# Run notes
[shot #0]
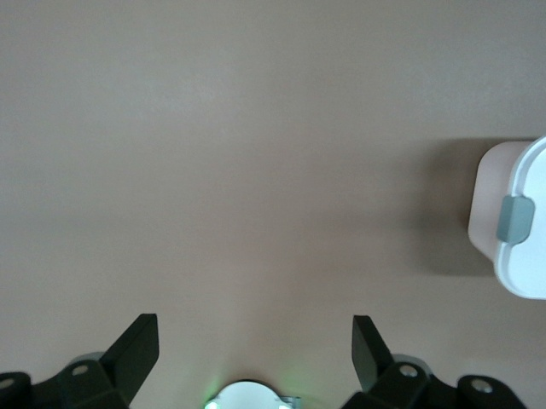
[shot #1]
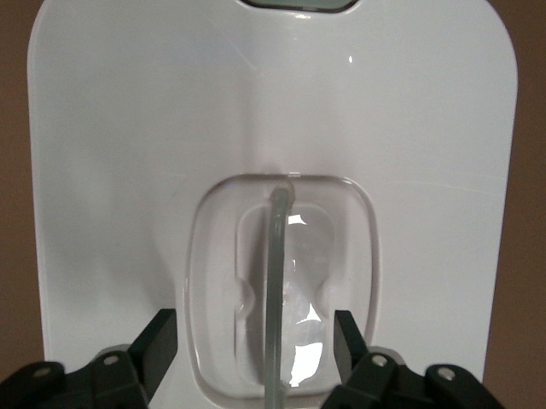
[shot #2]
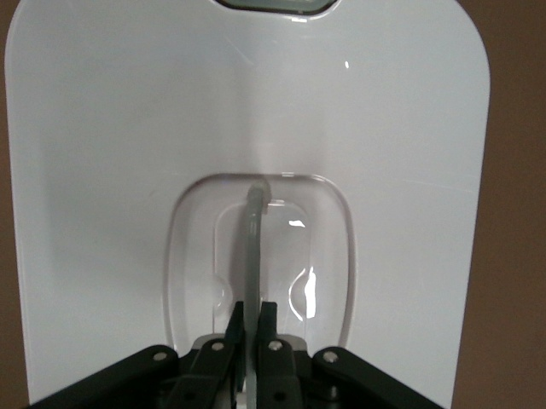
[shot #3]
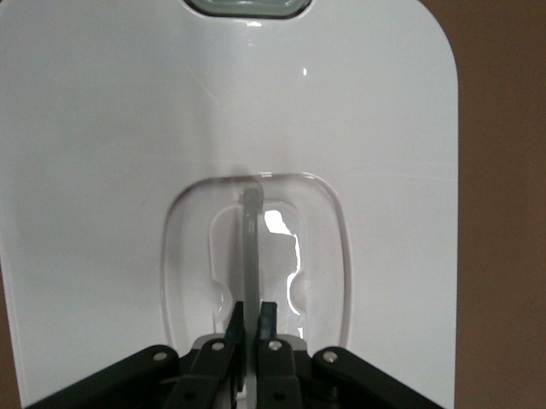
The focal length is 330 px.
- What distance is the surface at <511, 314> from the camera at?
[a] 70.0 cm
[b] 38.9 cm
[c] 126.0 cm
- b
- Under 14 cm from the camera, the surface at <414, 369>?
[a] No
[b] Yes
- a
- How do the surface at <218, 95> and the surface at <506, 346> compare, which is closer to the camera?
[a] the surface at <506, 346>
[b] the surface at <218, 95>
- b
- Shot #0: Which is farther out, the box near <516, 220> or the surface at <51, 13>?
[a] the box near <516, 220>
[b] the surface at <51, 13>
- b
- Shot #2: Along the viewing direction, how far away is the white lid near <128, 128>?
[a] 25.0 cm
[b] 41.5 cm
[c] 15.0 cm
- c
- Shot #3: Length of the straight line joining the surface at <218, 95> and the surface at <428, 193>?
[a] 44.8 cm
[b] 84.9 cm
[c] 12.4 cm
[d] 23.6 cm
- c
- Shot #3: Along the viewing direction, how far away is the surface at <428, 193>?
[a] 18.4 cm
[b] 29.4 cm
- a
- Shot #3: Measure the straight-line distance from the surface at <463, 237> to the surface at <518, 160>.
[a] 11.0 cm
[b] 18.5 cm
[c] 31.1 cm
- a
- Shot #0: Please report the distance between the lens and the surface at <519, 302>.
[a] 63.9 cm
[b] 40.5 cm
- a
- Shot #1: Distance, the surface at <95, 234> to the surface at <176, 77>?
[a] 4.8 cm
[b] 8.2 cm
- b
